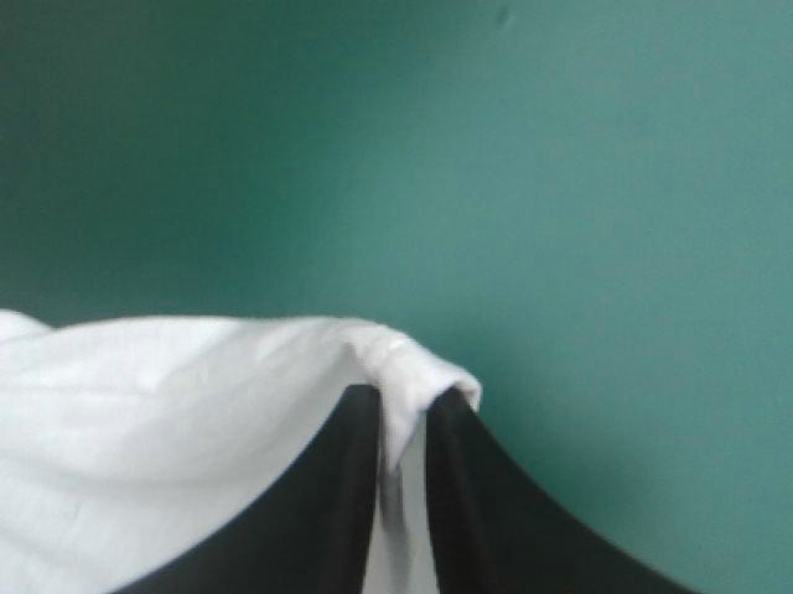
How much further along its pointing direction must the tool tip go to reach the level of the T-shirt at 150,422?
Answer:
3.9 cm
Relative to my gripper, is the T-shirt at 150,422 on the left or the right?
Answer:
left
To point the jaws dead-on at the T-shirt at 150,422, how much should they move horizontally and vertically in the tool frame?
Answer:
6.8 cm left / 2.6 cm down
